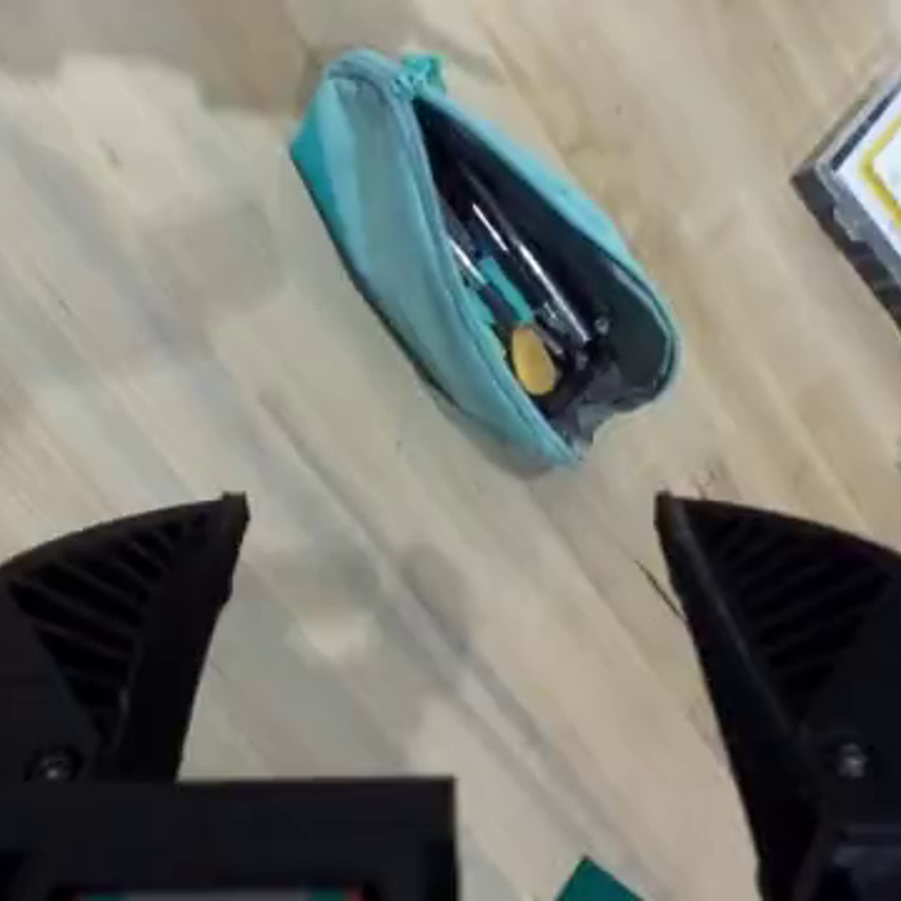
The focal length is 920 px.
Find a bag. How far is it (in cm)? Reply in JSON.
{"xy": [386, 133], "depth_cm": 42.3}
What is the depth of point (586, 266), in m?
0.47
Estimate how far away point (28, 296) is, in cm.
43.7
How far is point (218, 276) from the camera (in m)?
0.47
